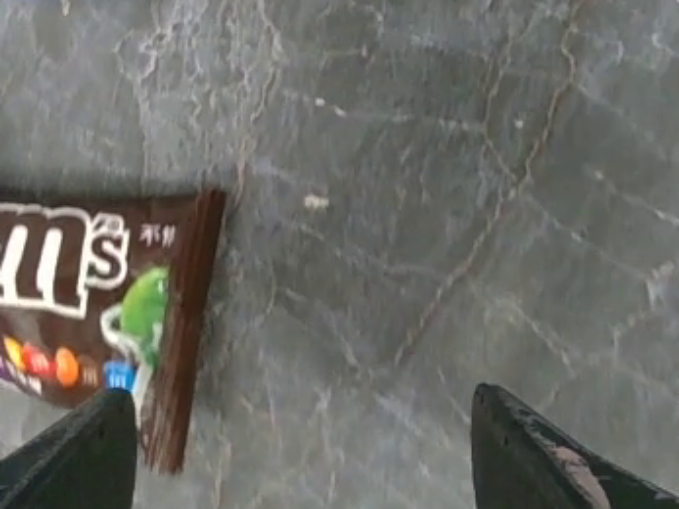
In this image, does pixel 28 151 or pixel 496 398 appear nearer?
pixel 496 398

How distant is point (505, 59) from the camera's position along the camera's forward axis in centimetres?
15.7

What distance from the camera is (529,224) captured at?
162 millimetres

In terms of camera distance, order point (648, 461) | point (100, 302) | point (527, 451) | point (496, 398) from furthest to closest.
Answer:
1. point (100, 302)
2. point (648, 461)
3. point (496, 398)
4. point (527, 451)

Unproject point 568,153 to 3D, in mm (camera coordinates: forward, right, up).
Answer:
(156, 41, 18)

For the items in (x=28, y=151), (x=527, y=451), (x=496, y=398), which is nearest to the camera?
(x=527, y=451)

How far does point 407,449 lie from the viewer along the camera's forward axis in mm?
181

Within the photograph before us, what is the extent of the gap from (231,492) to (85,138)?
0.300ft

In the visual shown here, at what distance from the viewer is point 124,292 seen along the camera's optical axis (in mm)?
181

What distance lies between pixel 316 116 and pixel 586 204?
0.06 meters

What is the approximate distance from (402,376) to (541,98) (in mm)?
63

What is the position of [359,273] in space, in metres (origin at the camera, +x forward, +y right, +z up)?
(0.178, 0.004, -0.004)

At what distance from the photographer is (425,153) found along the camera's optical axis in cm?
16.7

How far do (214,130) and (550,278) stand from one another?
77mm

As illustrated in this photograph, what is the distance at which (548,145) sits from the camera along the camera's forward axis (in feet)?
0.52

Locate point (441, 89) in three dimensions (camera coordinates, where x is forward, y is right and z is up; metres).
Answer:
(0.163, 0.019, 0.031)

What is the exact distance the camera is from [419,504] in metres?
0.18

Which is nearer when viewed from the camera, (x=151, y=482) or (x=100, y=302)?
(x=100, y=302)

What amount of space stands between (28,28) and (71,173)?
0.04 m

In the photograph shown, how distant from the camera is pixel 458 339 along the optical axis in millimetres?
172

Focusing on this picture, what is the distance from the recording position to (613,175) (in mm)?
154

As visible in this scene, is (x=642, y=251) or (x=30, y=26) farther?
(x=30, y=26)

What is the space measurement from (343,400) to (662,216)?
7.6 centimetres
